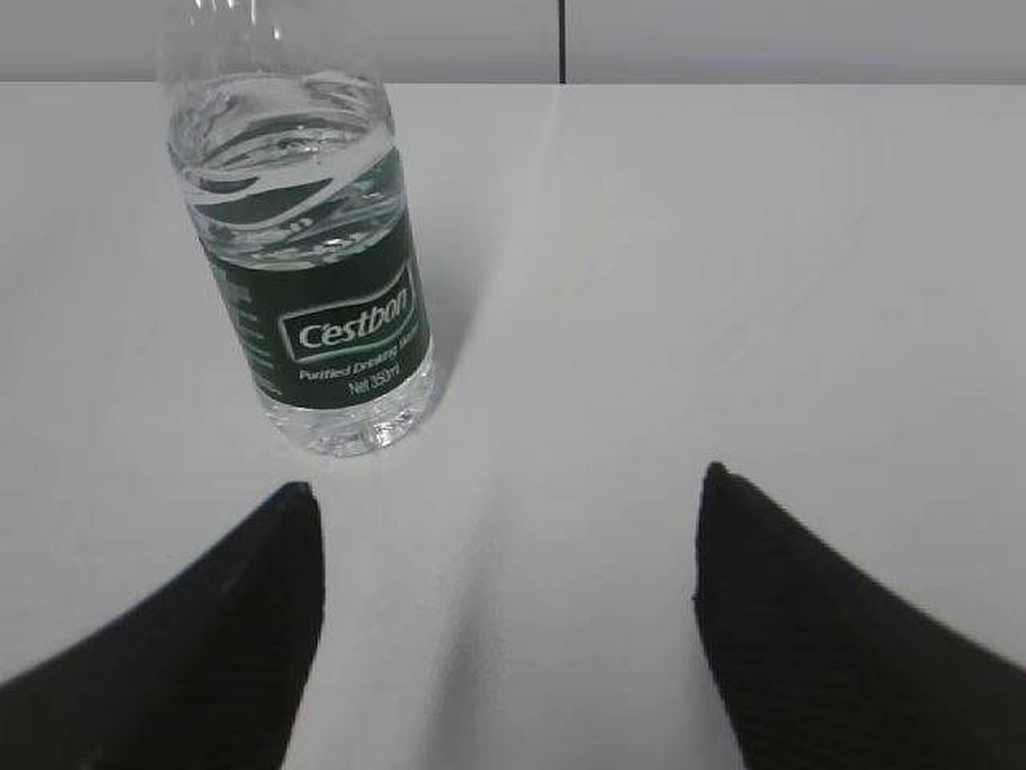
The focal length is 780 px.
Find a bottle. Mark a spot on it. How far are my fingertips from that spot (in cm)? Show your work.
Where the fingertips would meet: at (509, 521), depth ≈ 12.1 cm
Bottle: at (306, 267), depth ≈ 21.2 cm
Ahead = object depth - fingertip depth = 21.2 - 12.1 = 9.1 cm
Right of the fingertips ≈ -5.5 cm
Down from the fingertips ≈ -4.9 cm
Total distance = √(ahead² + right² + down²) = √(9.1² + (-5.5)² + (-4.9)²) = 11.7 cm
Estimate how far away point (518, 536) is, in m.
0.24
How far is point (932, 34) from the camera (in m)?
0.45
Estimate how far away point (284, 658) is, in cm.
10.1
